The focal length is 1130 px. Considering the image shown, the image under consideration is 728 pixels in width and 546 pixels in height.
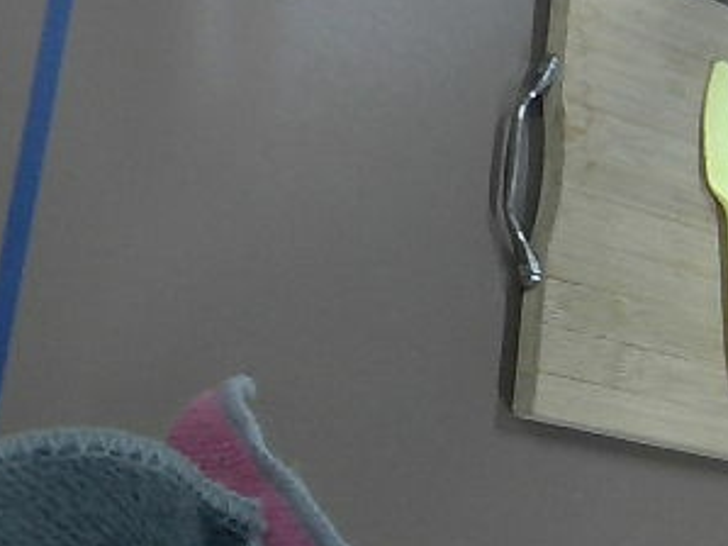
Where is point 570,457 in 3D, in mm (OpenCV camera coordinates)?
(97, 86, 549)

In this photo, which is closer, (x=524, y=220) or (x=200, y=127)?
(x=200, y=127)

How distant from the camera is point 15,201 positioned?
434 mm

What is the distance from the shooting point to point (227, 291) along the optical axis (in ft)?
1.553

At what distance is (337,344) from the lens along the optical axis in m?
0.495

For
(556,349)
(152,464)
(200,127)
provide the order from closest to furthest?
(152,464) → (200,127) → (556,349)

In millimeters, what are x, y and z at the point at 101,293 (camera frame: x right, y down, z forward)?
(-105, 8, 446)

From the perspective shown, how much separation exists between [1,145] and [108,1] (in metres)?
0.079

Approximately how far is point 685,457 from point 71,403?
12.29 inches

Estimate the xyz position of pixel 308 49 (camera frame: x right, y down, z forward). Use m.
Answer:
(-0.025, -0.101, 0.507)

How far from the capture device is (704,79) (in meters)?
0.604

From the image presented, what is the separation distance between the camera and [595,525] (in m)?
0.550

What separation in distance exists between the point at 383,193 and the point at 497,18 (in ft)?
0.382

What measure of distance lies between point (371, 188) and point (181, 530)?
0.331 m

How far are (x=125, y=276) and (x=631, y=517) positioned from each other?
27.4 cm

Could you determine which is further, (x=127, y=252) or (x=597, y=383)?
(x=597, y=383)

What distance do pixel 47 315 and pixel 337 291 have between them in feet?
0.422

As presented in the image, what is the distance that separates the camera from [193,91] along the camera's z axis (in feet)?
1.565

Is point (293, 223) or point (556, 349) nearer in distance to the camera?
point (293, 223)

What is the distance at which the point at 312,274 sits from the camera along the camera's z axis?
494 mm

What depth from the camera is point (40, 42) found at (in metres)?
0.447

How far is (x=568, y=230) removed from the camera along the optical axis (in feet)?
1.792

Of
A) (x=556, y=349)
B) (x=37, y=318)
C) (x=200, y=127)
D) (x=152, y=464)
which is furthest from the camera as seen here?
(x=556, y=349)
